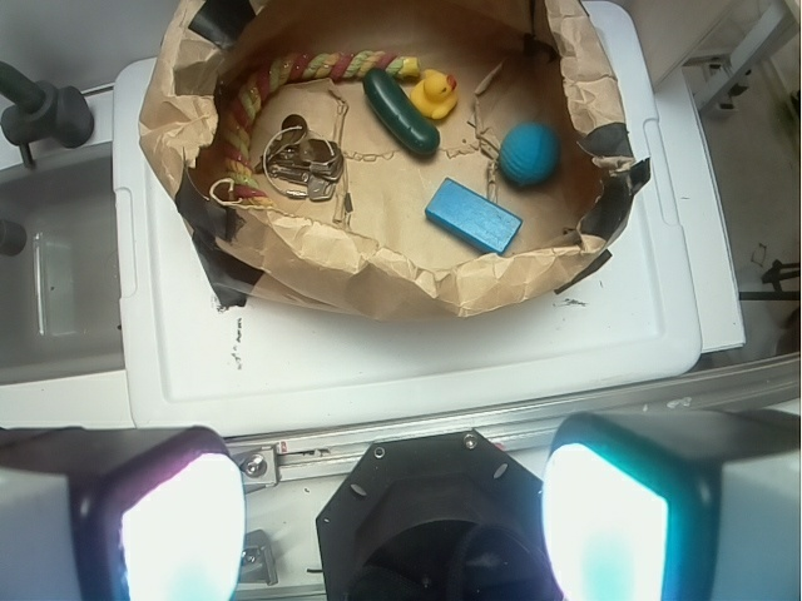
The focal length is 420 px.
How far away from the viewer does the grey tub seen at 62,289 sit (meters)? 0.292 meters
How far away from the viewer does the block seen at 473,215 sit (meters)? 0.276 meters
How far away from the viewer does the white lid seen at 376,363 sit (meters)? 0.283 meters
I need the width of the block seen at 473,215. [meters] 0.032 meters
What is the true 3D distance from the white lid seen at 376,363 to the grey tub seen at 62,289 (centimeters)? 23.9 centimeters
